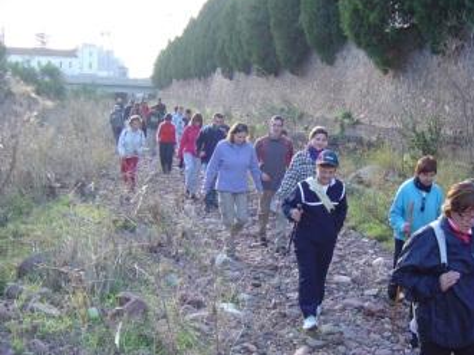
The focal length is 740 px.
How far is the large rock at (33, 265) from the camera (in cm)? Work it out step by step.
Edges: (16, 277), (46, 253)
Actual size ≈ 38.1 cm
Size in the image = √((46 - 16)² + (277 - 253)²) = 38 px
Distance from the camera = focal length × actual size / size in the image = 740 × 38.1 / 38 = 741.9 cm
